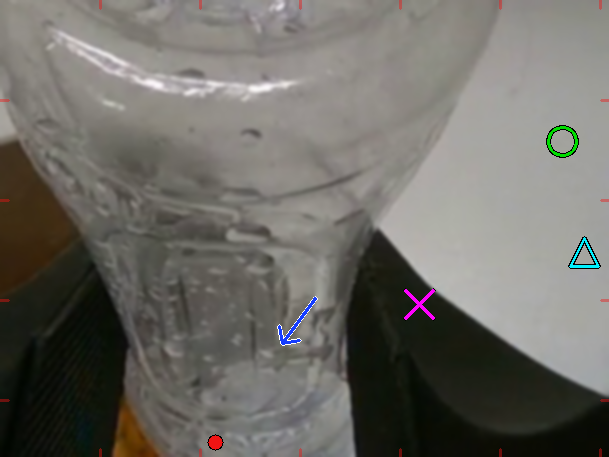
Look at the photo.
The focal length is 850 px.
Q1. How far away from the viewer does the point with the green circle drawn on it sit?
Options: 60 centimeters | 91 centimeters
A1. 60 centimeters

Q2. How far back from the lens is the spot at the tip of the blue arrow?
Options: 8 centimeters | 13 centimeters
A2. 13 centimeters

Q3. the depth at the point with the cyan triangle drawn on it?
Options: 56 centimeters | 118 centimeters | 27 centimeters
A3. 56 centimeters

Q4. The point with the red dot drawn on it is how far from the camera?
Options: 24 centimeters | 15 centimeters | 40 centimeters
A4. 15 centimeters

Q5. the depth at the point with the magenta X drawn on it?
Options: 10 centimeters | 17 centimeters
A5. 10 centimeters

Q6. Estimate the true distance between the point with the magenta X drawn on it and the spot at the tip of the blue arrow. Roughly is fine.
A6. 3 centimeters.

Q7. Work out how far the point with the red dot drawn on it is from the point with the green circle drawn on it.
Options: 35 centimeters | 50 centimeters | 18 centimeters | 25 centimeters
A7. 50 centimeters

